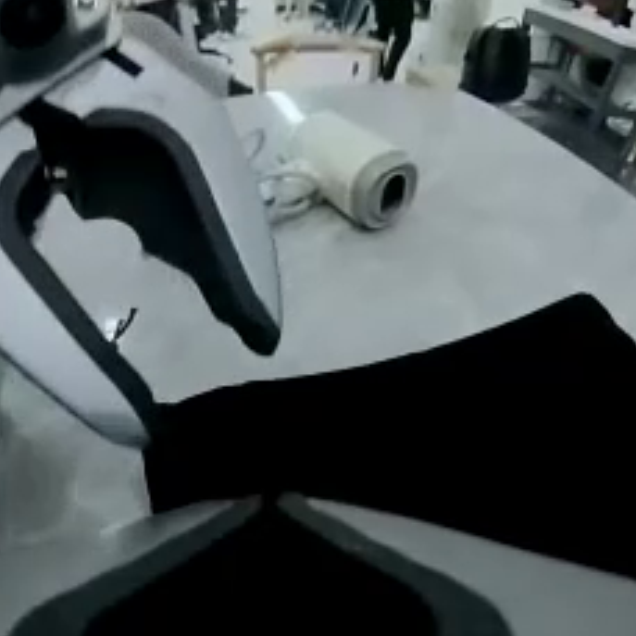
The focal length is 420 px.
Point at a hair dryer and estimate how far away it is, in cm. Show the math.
Pixel: (351, 181)
Endpoints: (326, 201), (374, 133)
Size in pixels = √((374 - 326)² + (201 - 133)²) = 83 px
Actual size ≈ 7.2 cm
Depth = focal length × actual size / size in pixels = 420 × 7.2 / 83 = 36.4 cm
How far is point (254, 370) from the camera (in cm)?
26.8
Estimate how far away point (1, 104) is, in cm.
10.0
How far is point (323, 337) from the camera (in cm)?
28.6
